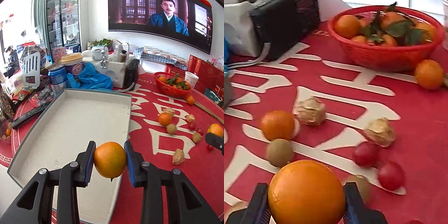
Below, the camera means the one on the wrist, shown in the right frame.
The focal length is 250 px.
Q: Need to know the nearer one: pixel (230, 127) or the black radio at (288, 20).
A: Pixel (230, 127)
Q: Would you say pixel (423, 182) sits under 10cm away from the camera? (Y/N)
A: N
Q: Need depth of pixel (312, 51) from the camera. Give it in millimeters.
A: Roughly 398mm
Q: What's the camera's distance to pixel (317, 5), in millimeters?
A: Roughly 447mm
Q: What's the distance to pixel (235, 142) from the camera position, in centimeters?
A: Roughly 25.7cm
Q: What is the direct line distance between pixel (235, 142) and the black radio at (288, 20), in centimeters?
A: Roughly 22.3cm
